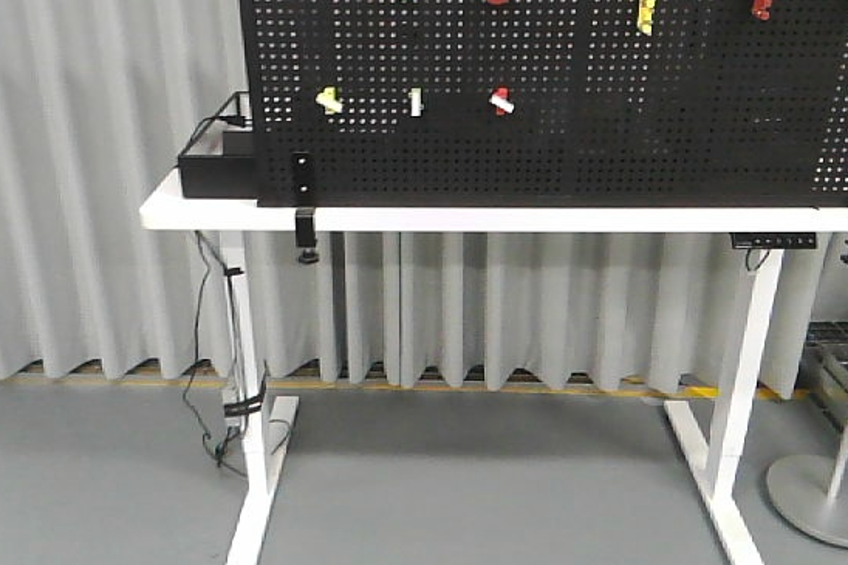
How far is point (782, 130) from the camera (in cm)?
115.9
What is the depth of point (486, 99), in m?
1.138
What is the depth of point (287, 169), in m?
1.194
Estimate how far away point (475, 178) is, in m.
1.211
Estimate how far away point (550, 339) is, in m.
2.063
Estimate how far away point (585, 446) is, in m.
2.018
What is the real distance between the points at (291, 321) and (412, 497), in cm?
60.4
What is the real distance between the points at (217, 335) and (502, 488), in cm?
91.3
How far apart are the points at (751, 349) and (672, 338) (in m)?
0.482
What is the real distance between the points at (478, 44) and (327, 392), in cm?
127.1
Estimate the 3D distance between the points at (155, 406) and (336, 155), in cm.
129.2
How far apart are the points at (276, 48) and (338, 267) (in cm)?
101.4
